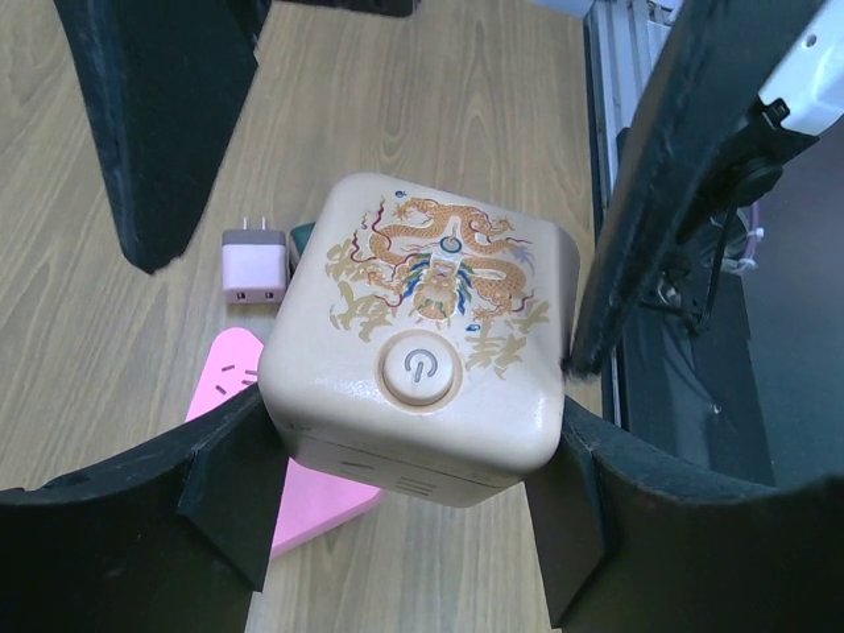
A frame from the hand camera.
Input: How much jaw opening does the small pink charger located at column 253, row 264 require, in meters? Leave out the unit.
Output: 0.041
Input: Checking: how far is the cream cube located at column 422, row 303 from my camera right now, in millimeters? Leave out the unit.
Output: 99
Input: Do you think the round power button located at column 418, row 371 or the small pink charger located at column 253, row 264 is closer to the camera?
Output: round power button
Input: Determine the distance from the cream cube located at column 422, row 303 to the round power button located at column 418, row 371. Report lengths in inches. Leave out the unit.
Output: 0.6
